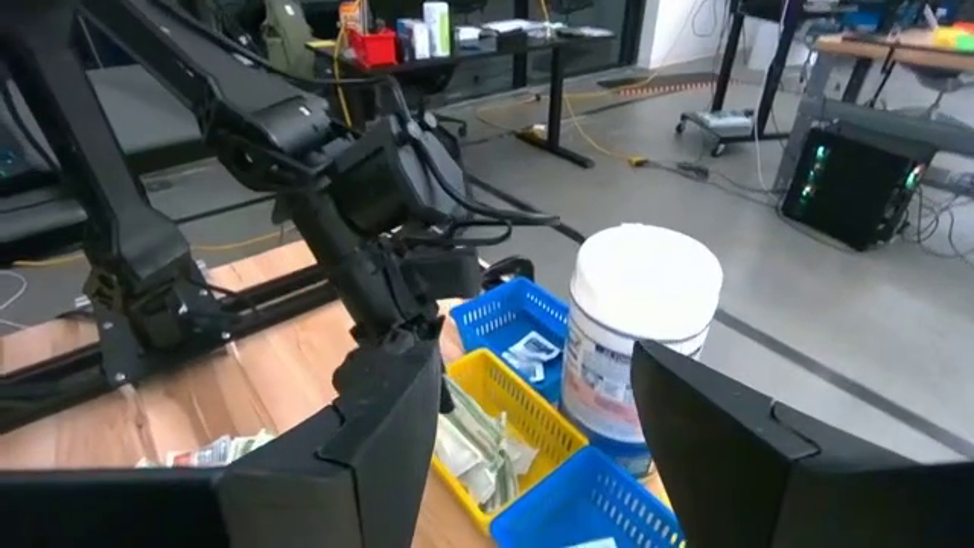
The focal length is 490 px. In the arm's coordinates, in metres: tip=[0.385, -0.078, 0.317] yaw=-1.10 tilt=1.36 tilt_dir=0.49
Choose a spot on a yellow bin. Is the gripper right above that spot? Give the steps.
Yellow bin: pixel (484, 378)
Where the gripper would land: below the picture
Offset right in the picture ≈ -0.040 m
Offset up in the picture ≈ 0.291 m
Picture right, in the arm's axes = (cos(yaw), sin(yaw)) = (cos(-1.10), sin(-1.10)) = (0.454, -0.891)
Picture up, in the arm's axes = (-sin(yaw), cos(yaw)) = (0.891, 0.454)
Move = offset right × picture right + offset up × picture up = -0.040 × (0.454, -0.891) + 0.291 × (0.891, 0.454) = (0.241, 0.168) m
New position = tip + move = (0.385, -0.078) + (0.241, 0.168) = (0.626, 0.090) m
Distance to move = √(0.241² + 0.168²) = 0.294 m
Lined up (within 0.02 m)? 0.294 ≥ 0.02, so no
